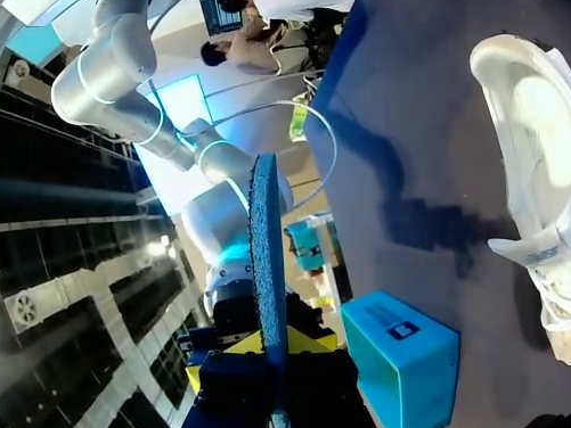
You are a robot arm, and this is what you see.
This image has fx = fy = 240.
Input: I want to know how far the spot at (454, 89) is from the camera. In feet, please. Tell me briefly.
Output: It's about 0.7 ft away.
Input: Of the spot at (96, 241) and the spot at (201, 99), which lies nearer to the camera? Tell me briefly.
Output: The spot at (201, 99) is closer to the camera.
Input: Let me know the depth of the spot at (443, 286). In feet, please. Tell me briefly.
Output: Close to 1.2 ft.
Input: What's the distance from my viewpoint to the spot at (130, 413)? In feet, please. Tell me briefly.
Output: Looks like 8.2 ft.
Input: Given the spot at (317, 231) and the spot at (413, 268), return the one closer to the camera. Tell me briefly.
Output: Looks like the spot at (413, 268).
